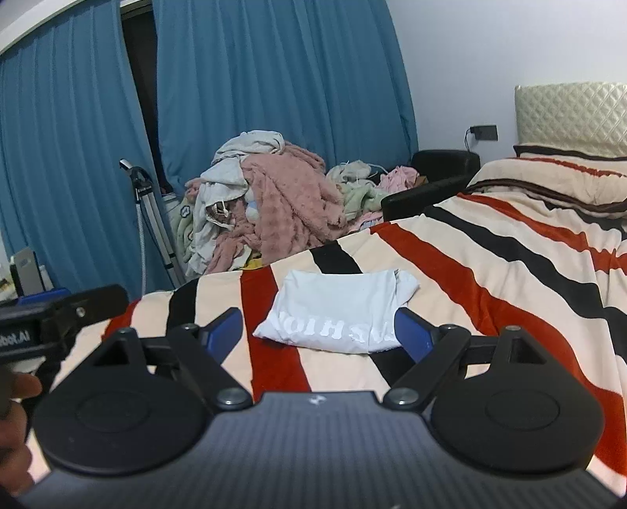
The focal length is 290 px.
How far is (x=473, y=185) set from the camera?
1.095 m

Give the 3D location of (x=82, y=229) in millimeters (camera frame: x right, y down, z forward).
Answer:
(-1529, -148, 1475)

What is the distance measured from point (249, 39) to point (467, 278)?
1880 millimetres

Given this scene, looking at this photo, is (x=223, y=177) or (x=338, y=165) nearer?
(x=223, y=177)

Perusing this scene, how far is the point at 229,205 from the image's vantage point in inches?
52.99

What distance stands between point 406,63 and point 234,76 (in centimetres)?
130.3

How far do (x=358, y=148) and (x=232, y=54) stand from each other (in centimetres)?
111.8

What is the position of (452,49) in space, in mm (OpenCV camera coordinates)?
(883, -1295, 1346)

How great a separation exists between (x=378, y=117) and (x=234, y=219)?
1.350 metres

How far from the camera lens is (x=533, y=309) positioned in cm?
40.3

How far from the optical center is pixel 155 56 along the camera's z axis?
1380 millimetres

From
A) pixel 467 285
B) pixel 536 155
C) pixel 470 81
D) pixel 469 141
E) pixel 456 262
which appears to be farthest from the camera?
pixel 469 141

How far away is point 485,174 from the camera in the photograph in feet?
3.388

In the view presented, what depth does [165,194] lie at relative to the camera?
166.5 cm

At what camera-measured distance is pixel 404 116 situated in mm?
2023

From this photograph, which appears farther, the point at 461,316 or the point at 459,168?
the point at 459,168

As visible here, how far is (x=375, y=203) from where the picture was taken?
1.481 metres

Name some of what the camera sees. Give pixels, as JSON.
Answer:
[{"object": "quilted headboard", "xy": [570, 113]}]
